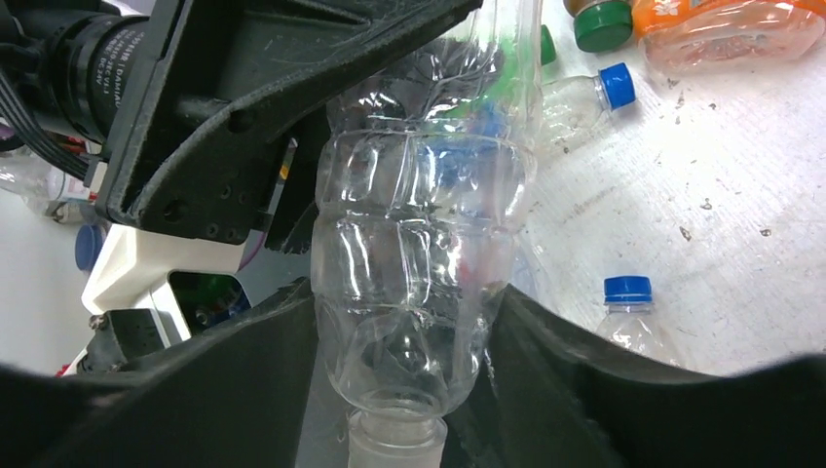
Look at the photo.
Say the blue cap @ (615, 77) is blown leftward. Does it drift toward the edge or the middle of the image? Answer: The middle
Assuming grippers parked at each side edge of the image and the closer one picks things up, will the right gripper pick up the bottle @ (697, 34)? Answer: Yes
